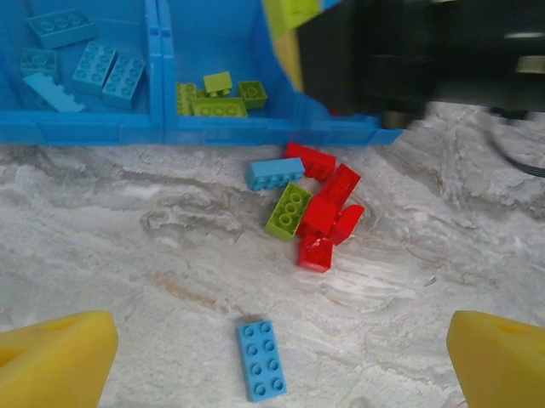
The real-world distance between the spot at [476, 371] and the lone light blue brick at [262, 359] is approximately 24.4cm.
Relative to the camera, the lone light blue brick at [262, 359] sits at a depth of 29.6cm.
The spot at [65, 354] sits 7.3cm from the camera.
